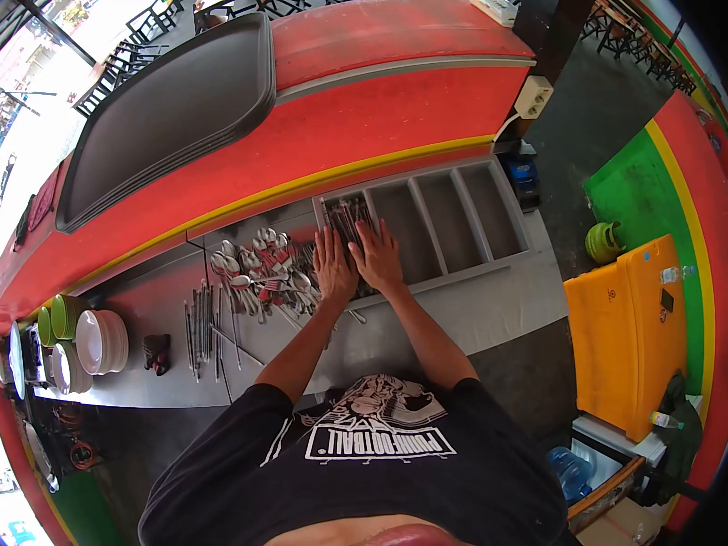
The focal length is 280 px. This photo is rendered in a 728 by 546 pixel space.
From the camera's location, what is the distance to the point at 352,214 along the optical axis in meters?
0.647

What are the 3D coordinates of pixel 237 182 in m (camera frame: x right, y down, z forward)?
(-0.289, -0.211, 0.576)

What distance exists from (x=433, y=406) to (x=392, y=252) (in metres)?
0.329

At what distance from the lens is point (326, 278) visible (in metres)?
0.582

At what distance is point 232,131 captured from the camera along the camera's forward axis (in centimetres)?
28.7

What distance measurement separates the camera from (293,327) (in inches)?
27.40

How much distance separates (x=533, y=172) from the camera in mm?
629

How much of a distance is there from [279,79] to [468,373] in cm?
56.8

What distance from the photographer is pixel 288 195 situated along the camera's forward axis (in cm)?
64.7

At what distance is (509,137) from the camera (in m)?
0.635

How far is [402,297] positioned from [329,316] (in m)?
0.145

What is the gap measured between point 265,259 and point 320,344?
305mm

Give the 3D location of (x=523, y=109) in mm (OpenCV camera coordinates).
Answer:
(367, -361, 467)

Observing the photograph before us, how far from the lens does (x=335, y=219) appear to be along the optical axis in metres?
0.643

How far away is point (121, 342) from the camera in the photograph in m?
0.651

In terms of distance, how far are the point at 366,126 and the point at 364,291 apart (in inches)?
13.87

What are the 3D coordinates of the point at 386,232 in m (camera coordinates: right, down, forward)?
(0.049, -0.090, 0.616)
